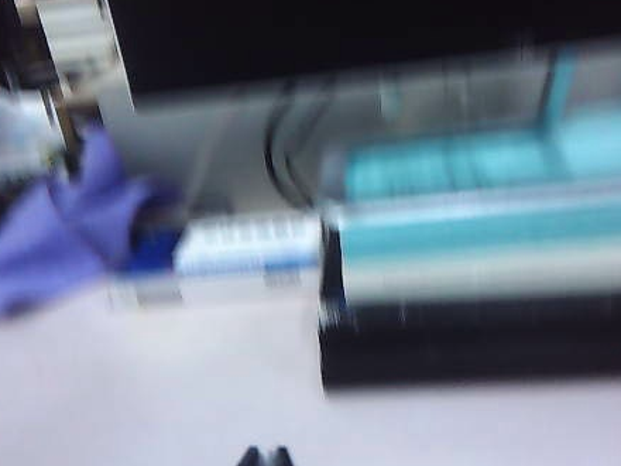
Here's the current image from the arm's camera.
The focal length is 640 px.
Give the 3D distance separating the surface at (83, 414) and the surface at (433, 360).
0.24 m

depth from camera for the surface at (339, 65)
0.43 m

How far off is the surface at (342, 24) from whoever took this picture?
0.42 m

How far does the camera sit from the surface at (83, 414)?
0.45 m

what is distance between the surface at (401, 67) and the surface at (339, 65)
0.04 m

depth of the surface at (240, 438)
0.41 m

